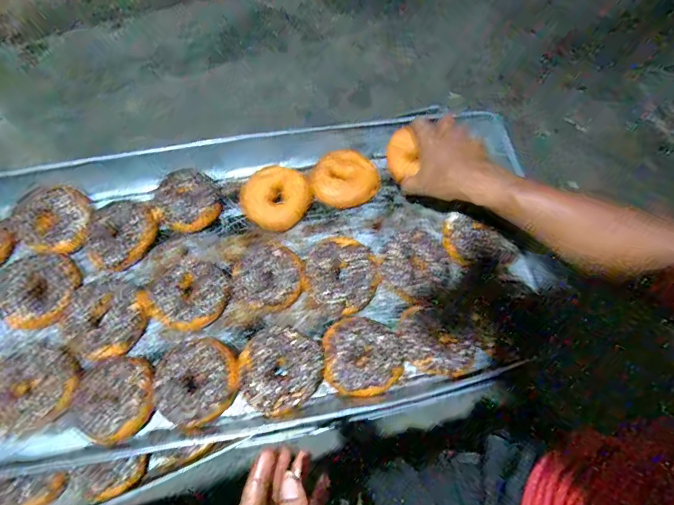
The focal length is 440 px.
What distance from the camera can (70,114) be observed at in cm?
115.8

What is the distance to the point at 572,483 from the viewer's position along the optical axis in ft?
1.358

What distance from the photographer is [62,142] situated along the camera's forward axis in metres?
1.173

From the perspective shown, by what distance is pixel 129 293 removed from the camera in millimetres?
563

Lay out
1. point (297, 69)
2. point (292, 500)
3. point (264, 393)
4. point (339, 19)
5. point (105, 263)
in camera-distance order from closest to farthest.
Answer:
point (292, 500)
point (264, 393)
point (105, 263)
point (339, 19)
point (297, 69)

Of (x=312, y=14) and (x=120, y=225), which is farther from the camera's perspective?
(x=312, y=14)

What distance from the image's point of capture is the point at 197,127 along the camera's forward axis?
1.259m

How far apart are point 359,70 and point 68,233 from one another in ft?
2.566

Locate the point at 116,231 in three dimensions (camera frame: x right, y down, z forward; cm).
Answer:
(-29.9, -2.9, 60.0)

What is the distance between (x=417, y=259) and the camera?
1.963 feet

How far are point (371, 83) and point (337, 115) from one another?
0.144m

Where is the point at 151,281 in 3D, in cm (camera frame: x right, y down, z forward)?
(-23.9, 3.7, 57.1)

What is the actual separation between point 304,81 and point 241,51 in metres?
0.178

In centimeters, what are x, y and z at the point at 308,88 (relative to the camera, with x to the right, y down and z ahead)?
(-7.6, -43.5, 117.8)

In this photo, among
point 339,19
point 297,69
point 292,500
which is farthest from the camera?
point 297,69

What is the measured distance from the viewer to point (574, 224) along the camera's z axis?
44.9cm

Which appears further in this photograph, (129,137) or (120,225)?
(129,137)

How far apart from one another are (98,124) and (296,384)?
102.4 cm

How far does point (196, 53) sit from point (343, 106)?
0.403 metres

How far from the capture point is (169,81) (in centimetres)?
118.0

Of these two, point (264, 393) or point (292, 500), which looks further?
point (264, 393)

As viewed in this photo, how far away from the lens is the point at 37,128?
1.135m

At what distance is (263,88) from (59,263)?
77.9 centimetres
